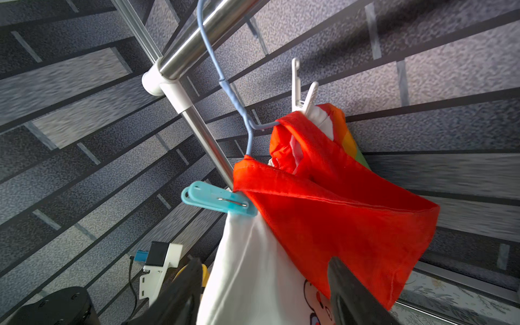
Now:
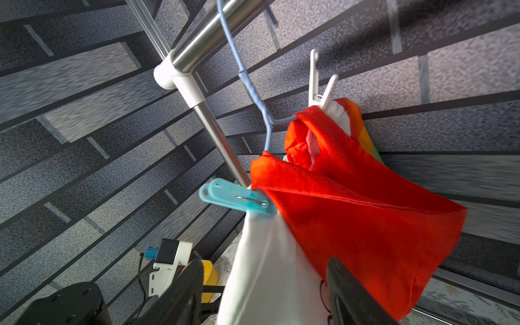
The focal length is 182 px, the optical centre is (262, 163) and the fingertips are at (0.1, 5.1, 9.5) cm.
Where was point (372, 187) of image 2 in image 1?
[352, 186]
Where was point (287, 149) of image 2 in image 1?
[272, 152]
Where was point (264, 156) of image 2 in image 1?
[245, 159]
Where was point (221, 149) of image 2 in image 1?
[210, 153]
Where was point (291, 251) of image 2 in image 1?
[271, 250]
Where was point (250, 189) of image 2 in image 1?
[231, 191]
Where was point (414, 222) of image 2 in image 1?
[389, 219]
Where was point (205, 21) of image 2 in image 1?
[189, 32]
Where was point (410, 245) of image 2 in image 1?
[389, 239]
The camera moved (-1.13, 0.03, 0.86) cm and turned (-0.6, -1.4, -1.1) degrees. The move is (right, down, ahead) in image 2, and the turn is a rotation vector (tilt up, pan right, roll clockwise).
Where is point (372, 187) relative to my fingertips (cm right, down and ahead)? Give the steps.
Match in image 1: (352, 186)
Lens distortion: small
Without the rotation = (352, 186) rotated by (0.6, 1.4, 1.1) degrees = (357, 186)
Parallax in x = 357 - 372 = -15 px
Pixels from centre = 357 - 262 = 95 px
Depth = (focal length × move right - pixels from centre × move ahead) / parallax = (182 × (-1.13) - 95 × 0.86) / (-15) = (-205.66 - 81.7) / (-15) = -287.36 / (-15) = 19.2 cm
Right of the camera ≈ 11.6 cm
Down from the camera ≈ 2.3 cm
Offset = (right, down, depth) - fingertips = (11.6, 2.3, 19.2) - (0.1, 5.1, 9.5) = (11.5, -2.8, 9.7) cm
Between the fingers? no
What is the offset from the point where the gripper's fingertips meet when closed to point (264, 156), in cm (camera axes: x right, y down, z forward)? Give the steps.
Match in image 1: (245, 159)
Lens distortion: small
Without the rotation = (245, 159) rotated by (0.6, 1.4, 1.1) degrees = (250, 157)
Parallax in x = 250 - 264 = -14 px
Pixels from centre = 250 - 262 = -12 px
Depth = (focal length × move right - pixels from centre × move ahead) / parallax = (182 × (-1.13) - (-12) × 0.86) / (-14) = (-205.66 - (-10.32)) / (-14) = -195.34 / (-14) = 14.0 cm
Right of the camera = (x - centre x) × depth / focal length = (264 - 262) × 14.0 / 182 = 0.2 cm
Down from the camera = (y - centre y) × depth / focal length = (156 - 163) × 14.0 / 182 = -0.5 cm
Offset = (right, down, depth) - fingertips = (0.2, -0.5, 14.0) - (0.1, 5.1, 9.5) = (0.1, -5.6, 4.5) cm
Between the fingers? no
